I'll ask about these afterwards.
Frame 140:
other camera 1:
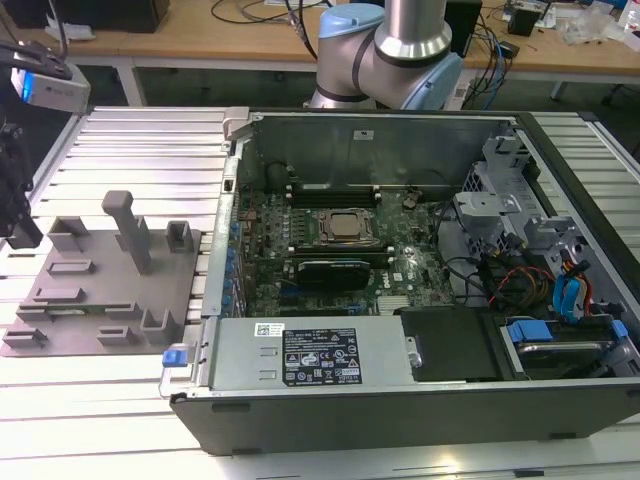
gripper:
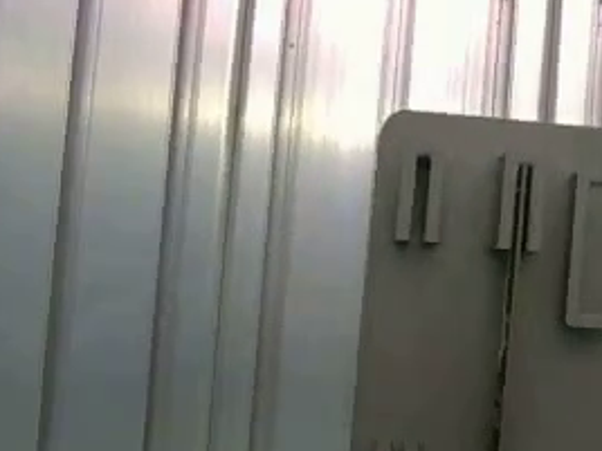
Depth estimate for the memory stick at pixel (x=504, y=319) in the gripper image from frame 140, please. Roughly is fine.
13 inches
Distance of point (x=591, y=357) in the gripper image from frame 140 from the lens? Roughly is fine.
13 inches
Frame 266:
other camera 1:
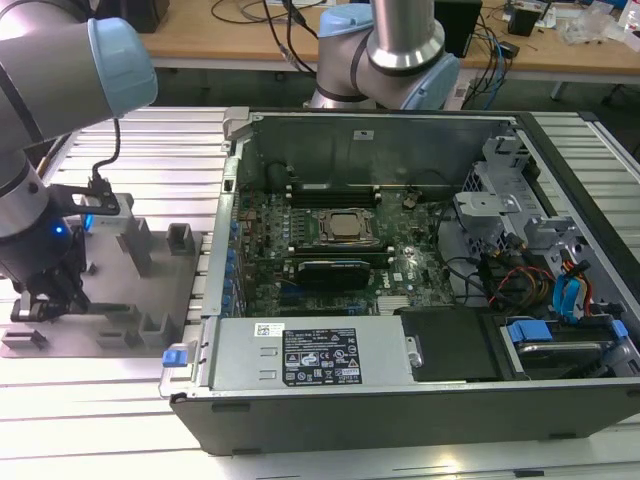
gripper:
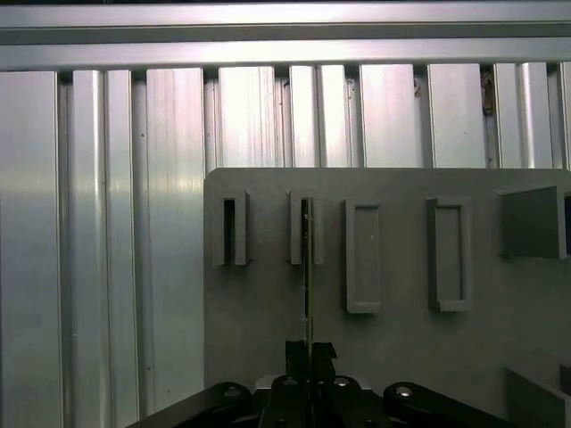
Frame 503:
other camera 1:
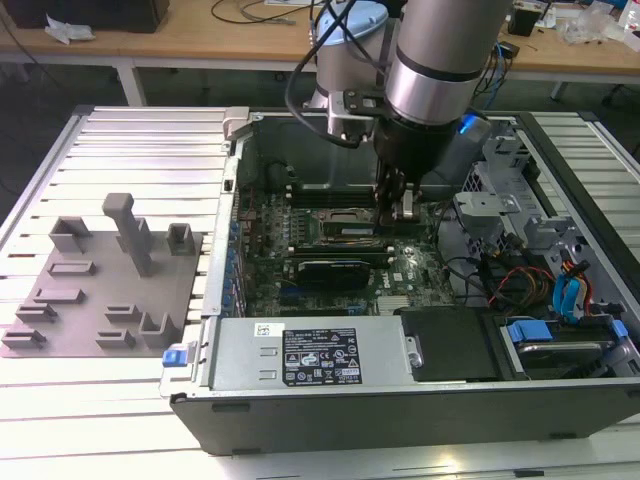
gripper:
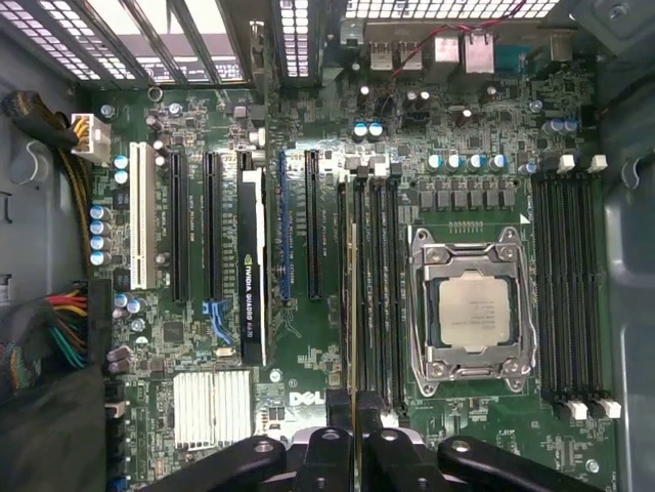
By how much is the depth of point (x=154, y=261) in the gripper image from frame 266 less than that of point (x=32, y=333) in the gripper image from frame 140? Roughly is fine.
6 inches
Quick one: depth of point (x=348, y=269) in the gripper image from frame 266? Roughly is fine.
7 inches
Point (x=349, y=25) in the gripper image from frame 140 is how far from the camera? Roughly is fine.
14 inches
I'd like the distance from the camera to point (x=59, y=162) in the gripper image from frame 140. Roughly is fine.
14 inches
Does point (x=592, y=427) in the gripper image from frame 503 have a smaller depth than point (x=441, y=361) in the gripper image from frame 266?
nope
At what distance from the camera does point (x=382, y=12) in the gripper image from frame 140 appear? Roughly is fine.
14 inches
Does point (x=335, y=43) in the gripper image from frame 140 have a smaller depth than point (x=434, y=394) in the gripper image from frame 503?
nope
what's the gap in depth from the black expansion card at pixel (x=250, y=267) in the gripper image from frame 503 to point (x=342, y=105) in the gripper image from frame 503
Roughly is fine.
3 inches
